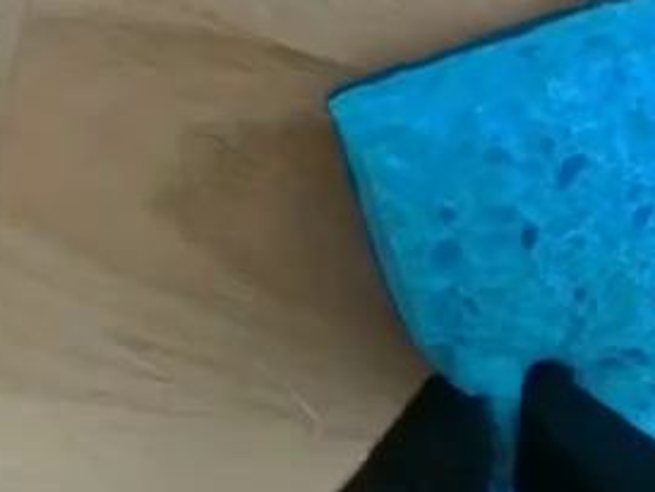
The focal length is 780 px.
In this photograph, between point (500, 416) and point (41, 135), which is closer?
point (41, 135)

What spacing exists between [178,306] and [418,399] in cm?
2.9

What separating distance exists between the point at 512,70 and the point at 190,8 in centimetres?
3.3

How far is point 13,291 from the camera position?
0.275 ft

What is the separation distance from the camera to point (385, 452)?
76 millimetres

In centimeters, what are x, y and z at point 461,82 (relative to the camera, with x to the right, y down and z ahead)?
(1.4, -1.7, 8.1)

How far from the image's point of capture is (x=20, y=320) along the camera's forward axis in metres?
0.085

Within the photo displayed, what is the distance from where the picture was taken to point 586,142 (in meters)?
0.083

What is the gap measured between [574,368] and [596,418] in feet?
0.059

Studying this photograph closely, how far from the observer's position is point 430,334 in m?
0.091

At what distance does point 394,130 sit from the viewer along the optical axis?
0.080m

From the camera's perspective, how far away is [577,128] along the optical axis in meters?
0.082

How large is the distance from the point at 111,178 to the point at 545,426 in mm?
52

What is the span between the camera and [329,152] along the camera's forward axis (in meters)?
0.085

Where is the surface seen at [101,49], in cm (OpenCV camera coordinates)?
(-2.1, -1.8, 7.6)

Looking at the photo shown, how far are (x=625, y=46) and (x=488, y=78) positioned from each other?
0.015 meters

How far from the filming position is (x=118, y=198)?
0.268ft

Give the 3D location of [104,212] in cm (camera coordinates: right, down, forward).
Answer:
(-2.2, -0.3, 8.2)
